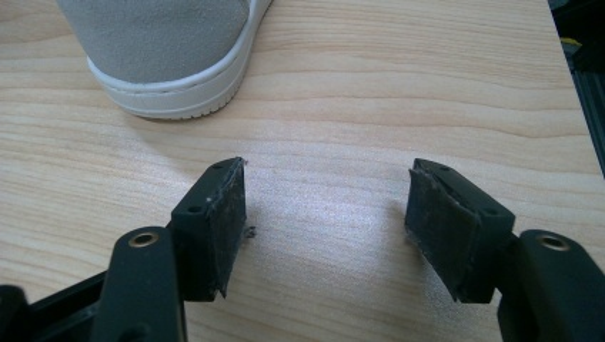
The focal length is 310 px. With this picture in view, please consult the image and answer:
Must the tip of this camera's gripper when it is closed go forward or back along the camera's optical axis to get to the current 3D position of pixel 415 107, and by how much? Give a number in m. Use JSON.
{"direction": "forward", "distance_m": 0.020}

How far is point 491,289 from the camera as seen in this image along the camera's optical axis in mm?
67

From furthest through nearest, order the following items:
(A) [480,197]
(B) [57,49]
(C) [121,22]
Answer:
(B) [57,49]
(C) [121,22]
(A) [480,197]

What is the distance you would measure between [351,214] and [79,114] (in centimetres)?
12.0

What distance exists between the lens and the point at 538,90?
138mm

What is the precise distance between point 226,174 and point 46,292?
0.071 m

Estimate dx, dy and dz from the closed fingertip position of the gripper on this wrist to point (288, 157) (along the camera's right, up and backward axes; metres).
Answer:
(-0.014, 0.012, -0.008)

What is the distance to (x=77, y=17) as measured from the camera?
91 millimetres

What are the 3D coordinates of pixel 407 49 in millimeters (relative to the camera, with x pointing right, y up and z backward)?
(51, 59, -150)

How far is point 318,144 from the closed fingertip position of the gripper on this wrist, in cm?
2.0

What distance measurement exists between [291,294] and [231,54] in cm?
8.9

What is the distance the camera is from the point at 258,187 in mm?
114

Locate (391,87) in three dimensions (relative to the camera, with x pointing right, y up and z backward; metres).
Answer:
(0.040, 0.037, -0.138)

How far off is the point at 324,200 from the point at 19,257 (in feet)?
0.337

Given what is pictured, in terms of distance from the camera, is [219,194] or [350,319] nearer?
[219,194]

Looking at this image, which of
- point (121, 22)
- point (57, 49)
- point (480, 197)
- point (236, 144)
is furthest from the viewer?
point (57, 49)

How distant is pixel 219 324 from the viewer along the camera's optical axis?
9.2cm

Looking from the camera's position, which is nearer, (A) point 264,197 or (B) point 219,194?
(B) point 219,194

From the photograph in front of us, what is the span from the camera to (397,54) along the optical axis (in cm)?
14.9

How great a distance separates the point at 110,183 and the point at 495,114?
6.17 inches

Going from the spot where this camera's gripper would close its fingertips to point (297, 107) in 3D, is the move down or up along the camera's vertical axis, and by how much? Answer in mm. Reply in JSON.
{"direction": "up", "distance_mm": 33}

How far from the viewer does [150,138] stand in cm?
12.4

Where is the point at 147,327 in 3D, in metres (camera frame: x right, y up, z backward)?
(-0.022, -0.022, -0.044)

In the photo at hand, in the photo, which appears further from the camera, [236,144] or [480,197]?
[236,144]

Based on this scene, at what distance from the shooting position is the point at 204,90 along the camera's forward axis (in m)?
0.115

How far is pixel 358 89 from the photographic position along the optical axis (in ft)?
0.451
